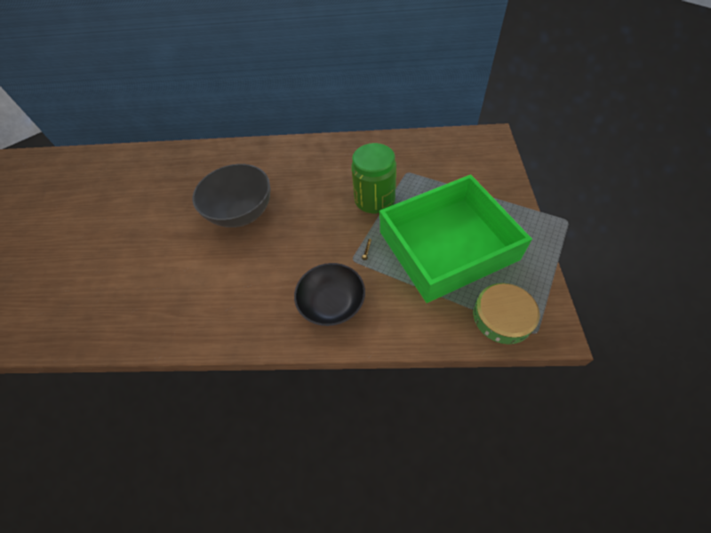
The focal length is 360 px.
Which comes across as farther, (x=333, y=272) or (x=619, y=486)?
(x=619, y=486)

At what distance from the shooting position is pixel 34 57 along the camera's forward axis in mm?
906

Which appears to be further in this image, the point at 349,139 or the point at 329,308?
the point at 349,139

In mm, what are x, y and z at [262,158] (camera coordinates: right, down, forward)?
(-198, -230, 776)

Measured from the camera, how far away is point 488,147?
2.455 ft

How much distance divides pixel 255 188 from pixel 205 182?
0.293ft

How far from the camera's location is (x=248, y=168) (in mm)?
685

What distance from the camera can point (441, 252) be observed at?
60.9 cm

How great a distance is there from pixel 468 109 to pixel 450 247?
0.595 meters

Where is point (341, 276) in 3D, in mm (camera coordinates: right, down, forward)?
(-22, 16, 585)

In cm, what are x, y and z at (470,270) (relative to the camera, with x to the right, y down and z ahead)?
(17.0, 0.6, 53.7)

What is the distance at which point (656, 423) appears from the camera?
116.4 centimetres

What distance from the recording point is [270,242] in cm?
64.8

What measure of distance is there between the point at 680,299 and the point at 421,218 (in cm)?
136.0

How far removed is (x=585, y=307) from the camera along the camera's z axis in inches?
54.97

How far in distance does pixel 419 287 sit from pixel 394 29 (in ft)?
2.136

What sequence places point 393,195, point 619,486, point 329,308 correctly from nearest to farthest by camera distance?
point 329,308 → point 393,195 → point 619,486

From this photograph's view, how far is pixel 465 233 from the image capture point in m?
0.628

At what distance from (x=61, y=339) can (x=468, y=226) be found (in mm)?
686

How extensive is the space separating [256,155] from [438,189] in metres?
0.405

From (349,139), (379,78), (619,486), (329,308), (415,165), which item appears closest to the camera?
(329,308)

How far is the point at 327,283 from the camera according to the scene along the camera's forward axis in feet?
1.930
